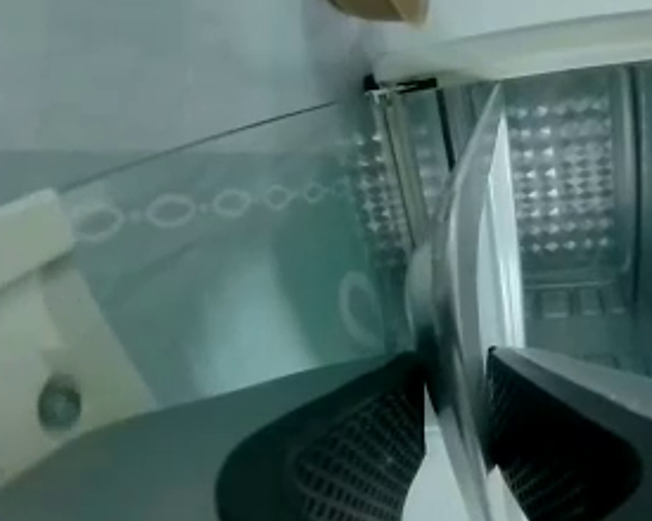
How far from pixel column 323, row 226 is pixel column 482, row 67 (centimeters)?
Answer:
roughly 12.8cm
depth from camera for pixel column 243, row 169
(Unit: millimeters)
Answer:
roughly 155mm
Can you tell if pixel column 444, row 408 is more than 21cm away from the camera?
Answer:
no
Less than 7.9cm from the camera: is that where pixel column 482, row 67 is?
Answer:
no
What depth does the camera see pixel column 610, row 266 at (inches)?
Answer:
roughly 15.6in
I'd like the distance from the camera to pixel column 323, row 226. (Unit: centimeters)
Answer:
roughly 20.3cm
